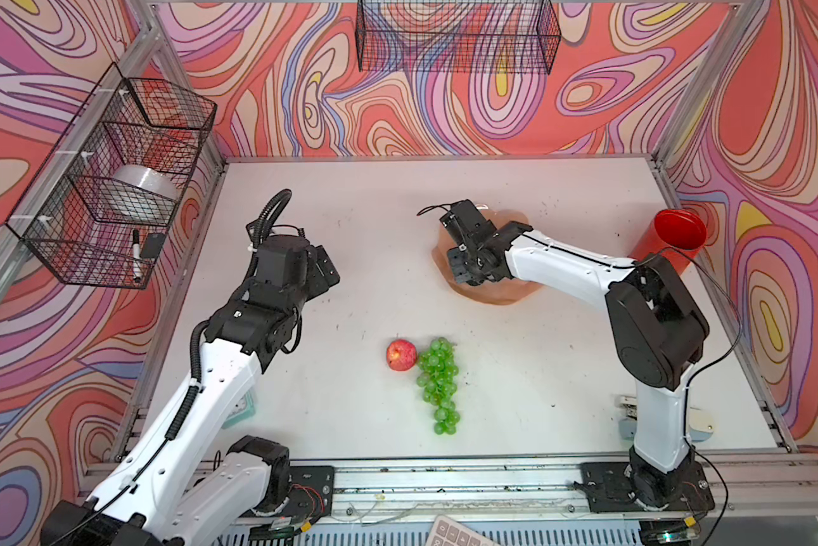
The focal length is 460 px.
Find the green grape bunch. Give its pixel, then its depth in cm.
(436, 364), 82.4 cm
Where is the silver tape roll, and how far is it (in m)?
(136, 194), 0.712 m
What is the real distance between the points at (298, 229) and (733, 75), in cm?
97.8
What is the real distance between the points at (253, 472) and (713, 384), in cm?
81.0
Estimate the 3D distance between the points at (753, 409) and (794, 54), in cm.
64.5
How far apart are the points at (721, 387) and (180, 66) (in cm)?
128.7
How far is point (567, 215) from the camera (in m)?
1.124
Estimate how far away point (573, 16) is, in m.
0.998
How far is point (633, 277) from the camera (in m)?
0.546
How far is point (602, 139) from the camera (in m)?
1.253
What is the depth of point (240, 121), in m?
1.181
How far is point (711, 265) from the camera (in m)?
1.088
